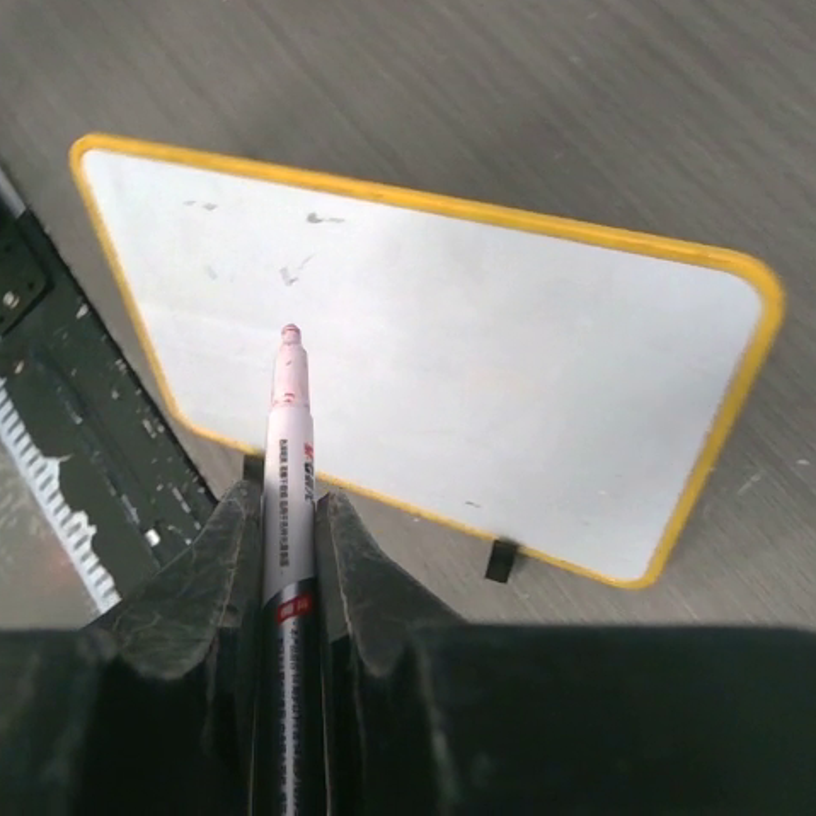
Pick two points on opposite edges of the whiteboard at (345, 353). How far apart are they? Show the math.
Physical size ≈ 29.9 cm
Endpoints: (131, 312), (728, 428)
Size in the image = √((728 − 131)² + (428 − 312)²) = 608 px
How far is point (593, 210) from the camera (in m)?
0.411
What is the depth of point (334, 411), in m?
0.393
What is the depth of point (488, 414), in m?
0.333
